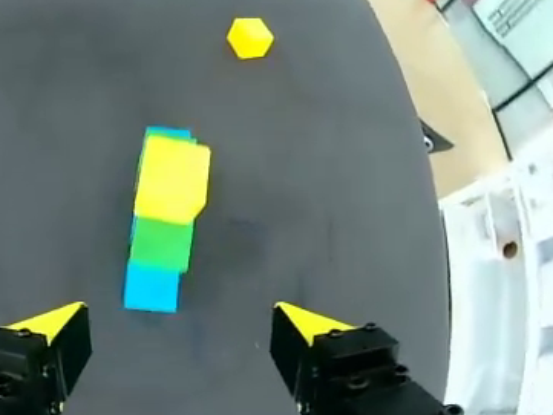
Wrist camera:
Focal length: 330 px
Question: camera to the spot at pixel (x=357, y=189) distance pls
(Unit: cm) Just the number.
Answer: 31.5

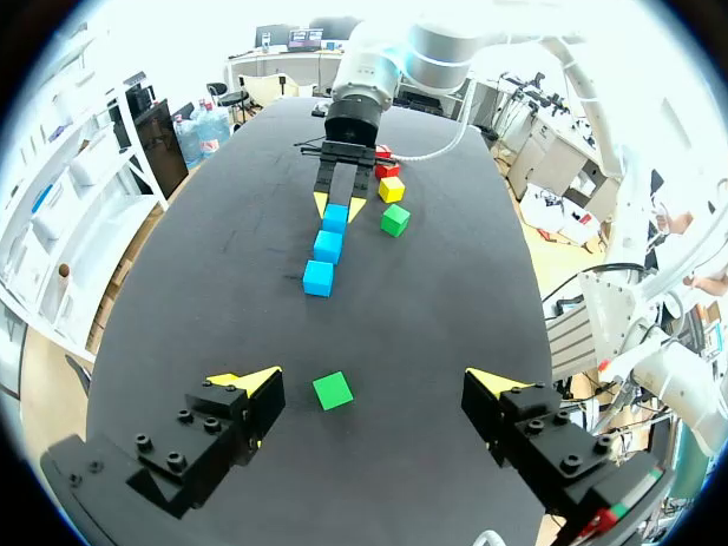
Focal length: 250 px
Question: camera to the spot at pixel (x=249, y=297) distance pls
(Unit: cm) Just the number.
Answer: 28.7

